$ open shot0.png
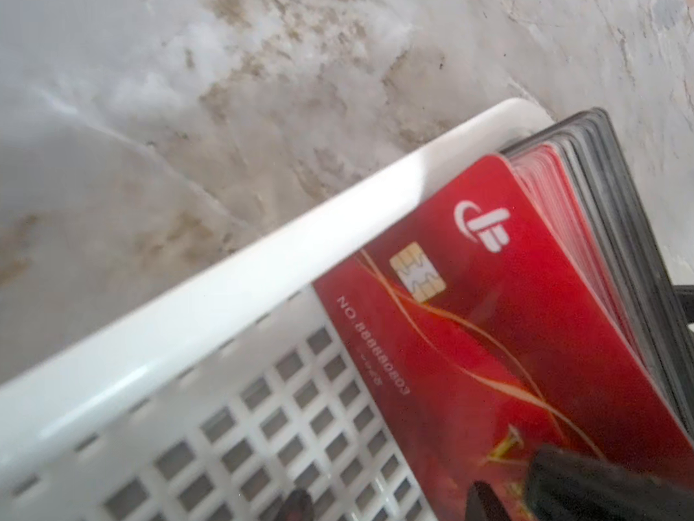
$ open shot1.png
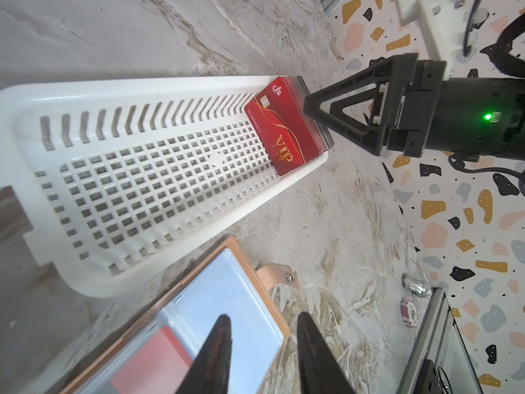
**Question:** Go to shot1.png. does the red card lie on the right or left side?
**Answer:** left

